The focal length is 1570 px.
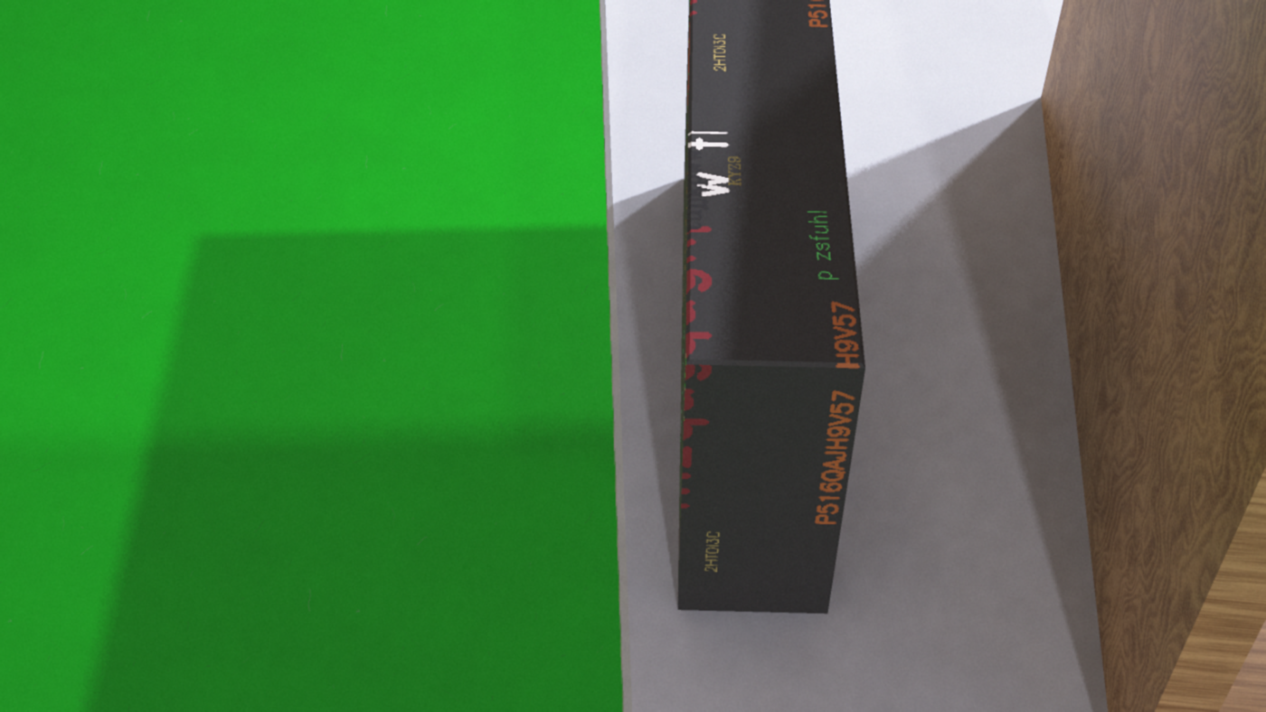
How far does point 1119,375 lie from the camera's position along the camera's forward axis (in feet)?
1.29

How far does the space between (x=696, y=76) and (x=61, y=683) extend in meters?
0.88

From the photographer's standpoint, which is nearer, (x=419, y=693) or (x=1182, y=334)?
(x=1182, y=334)

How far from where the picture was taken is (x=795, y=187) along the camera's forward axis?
1.217 ft

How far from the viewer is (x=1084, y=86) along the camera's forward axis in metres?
0.47

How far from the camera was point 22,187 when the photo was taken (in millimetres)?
1489

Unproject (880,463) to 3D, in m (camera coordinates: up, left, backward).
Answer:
(-0.030, -0.068, -0.432)

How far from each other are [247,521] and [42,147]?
0.53 metres

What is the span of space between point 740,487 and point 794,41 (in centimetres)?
12.4

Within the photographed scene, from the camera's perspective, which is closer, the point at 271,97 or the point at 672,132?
the point at 672,132

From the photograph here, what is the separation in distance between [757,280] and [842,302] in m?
0.02

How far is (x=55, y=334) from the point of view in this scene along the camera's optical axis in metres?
1.35

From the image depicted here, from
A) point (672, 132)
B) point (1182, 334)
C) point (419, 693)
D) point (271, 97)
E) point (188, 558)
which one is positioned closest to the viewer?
point (1182, 334)

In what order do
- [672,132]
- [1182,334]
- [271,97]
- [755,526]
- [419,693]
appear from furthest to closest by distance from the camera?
[271,97]
[419,693]
[672,132]
[755,526]
[1182,334]

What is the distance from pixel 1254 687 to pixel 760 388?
0.14 meters

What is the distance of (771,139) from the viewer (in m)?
0.38

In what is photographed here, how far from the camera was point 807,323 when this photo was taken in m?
0.34

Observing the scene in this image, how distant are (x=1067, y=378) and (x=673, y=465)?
0.390 feet

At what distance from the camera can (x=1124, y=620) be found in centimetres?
37.0

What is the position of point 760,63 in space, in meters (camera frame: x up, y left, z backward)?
(0.075, -0.033, -0.405)

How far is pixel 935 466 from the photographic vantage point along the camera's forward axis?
0.43 metres

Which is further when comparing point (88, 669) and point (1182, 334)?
point (88, 669)

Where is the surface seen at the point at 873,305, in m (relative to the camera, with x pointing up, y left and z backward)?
(0.015, -0.072, -0.475)
